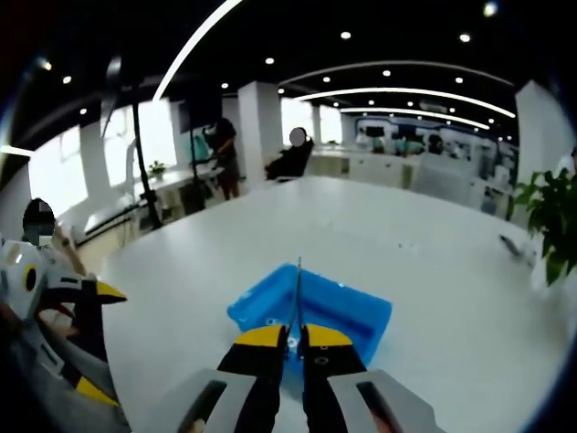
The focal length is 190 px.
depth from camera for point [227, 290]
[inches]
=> 12
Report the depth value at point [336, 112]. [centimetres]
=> 522
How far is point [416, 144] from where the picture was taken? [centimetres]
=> 399
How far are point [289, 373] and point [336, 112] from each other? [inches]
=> 246
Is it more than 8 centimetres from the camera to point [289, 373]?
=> Yes.
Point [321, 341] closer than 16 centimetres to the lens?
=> Yes.
